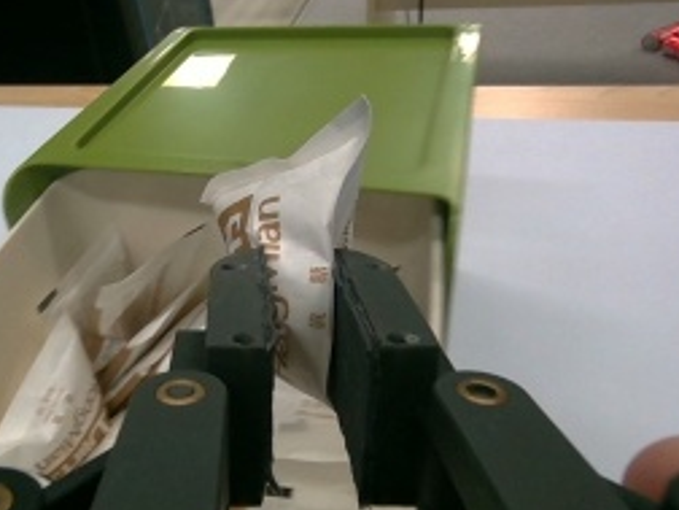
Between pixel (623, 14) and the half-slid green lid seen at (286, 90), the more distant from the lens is pixel (623, 14).
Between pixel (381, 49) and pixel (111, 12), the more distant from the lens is pixel (111, 12).
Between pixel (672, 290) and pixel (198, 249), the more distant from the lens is pixel (672, 290).
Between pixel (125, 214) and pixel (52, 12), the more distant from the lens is pixel (52, 12).
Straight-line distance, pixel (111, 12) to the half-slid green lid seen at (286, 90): 1.308 m.
